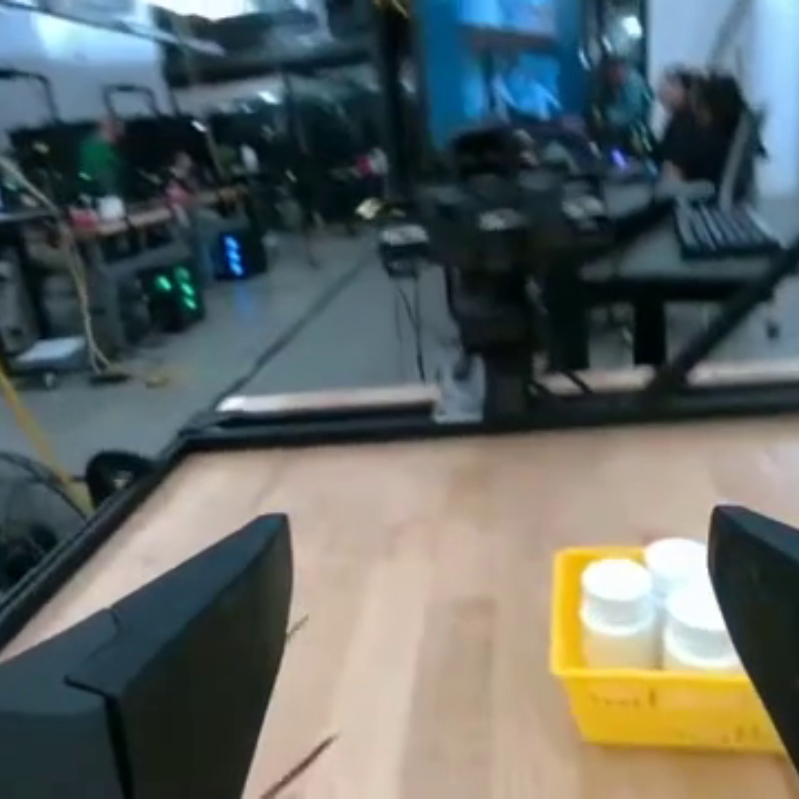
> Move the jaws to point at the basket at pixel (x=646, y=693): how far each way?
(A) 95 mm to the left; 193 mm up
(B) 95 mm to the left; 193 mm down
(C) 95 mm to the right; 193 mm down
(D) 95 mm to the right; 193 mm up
C
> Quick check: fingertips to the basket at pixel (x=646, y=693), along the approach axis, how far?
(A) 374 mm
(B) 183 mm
B
